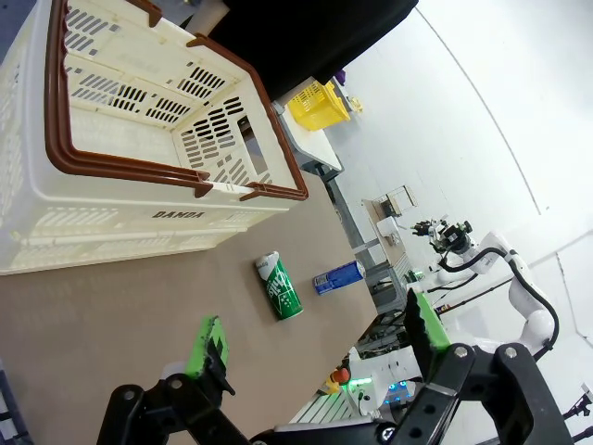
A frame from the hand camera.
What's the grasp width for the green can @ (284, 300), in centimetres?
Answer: 5 cm
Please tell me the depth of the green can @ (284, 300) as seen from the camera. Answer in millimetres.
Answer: 639 mm
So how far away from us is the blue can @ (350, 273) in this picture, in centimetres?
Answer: 82 cm
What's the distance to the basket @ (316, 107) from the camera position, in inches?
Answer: 61 in
